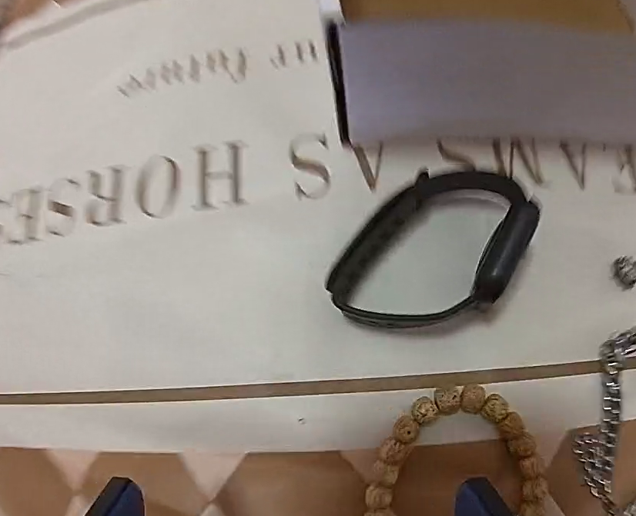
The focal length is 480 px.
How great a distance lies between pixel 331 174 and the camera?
0.187 metres

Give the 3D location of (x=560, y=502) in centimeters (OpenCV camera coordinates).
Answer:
(9.2, 8.5, 14.1)

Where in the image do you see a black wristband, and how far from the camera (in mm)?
(437,255), 173 mm

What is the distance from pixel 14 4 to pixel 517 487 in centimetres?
42.4

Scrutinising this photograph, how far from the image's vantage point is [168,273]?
0.595ft

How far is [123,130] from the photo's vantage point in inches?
8.12

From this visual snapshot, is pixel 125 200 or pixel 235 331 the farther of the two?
pixel 125 200

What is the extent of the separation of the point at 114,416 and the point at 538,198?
0.190 m

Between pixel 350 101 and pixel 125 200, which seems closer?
pixel 350 101

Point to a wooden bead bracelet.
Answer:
(456, 494)

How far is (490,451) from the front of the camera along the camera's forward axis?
14.9 centimetres

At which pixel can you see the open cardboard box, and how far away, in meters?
[526, 86], 0.150 meters

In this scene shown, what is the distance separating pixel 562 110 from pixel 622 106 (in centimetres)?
2.7

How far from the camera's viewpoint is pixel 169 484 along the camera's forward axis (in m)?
0.156

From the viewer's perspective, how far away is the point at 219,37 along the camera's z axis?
8.58 inches

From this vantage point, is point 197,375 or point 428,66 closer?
point 428,66

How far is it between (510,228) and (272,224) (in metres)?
0.088

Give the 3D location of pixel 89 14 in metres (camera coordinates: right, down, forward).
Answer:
(-0.135, -0.159, 0.241)

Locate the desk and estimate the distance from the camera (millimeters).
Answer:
(156, 309), 177 millimeters

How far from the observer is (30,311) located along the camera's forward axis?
18.4 centimetres

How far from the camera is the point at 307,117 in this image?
197mm
